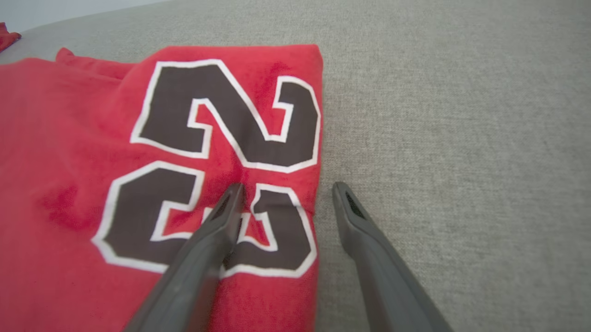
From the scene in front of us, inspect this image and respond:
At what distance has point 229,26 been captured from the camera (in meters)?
0.18

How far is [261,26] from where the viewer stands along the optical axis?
6.60 inches

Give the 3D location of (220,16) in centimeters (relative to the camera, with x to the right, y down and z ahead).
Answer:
(-6.5, -14.3, 18.9)

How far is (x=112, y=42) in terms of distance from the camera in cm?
20.0

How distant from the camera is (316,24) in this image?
0.524 ft

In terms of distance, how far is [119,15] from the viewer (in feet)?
0.80

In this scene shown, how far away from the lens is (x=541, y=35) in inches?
5.09

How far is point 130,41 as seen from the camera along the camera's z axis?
0.19 metres

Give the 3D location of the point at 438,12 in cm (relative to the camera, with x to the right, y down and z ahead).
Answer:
(9.7, -11.7, 14.9)

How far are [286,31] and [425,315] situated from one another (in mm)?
181

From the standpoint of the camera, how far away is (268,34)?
161 mm

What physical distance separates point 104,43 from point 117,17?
0.07 metres

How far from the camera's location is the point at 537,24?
0.13 meters

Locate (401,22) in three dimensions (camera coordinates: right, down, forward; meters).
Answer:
(0.071, -0.108, 0.149)
